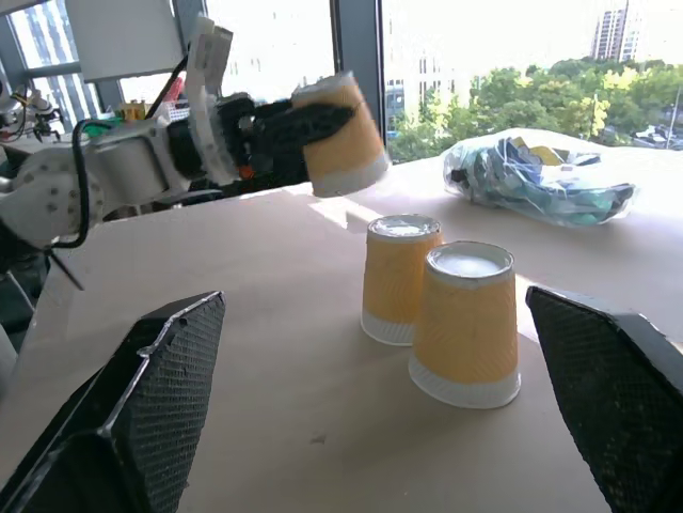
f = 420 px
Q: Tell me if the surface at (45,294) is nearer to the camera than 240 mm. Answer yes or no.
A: No.
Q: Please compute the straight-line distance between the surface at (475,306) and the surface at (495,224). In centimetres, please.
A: About 32 cm.
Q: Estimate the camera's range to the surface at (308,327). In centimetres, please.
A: About 35 cm.
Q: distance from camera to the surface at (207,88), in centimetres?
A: About 30 cm.
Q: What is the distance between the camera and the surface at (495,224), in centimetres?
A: About 53 cm.
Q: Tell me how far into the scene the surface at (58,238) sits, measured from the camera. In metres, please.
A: About 0.33 m.
